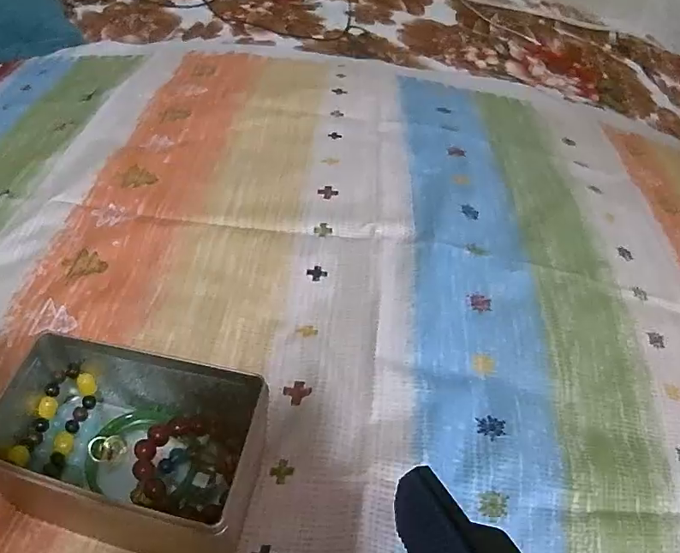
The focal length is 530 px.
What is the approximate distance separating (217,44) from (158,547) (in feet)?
2.50

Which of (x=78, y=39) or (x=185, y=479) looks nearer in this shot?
(x=185, y=479)

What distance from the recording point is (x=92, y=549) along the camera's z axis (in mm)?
242

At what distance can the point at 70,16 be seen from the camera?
0.84 m

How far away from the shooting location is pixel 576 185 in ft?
1.97

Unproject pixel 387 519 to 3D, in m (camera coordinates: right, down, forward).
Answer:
(0.032, 0.134, 0.275)

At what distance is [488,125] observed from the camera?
674 mm

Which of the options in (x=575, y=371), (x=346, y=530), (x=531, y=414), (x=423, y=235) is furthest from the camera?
(x=423, y=235)

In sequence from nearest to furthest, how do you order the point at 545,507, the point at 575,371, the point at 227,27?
the point at 545,507 < the point at 575,371 < the point at 227,27

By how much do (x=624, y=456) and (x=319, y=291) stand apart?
274 mm

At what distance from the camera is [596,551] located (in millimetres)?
283

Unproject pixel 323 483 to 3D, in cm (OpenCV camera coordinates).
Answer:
(-0.6, 12.1, 29.5)

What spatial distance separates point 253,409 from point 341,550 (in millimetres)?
94

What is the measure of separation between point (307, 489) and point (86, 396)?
0.495 ft

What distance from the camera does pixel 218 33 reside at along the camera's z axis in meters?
0.81

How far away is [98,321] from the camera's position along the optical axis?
1.189ft

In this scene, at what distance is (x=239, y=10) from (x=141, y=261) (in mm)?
659

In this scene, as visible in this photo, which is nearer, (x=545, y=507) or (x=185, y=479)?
(x=185, y=479)

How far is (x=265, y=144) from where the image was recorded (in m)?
0.57

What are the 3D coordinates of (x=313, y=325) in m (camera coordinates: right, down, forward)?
(-0.020, 0.036, 0.390)

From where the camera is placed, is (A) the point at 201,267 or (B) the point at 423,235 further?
(B) the point at 423,235

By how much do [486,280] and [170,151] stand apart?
0.35m

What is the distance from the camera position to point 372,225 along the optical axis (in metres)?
0.48
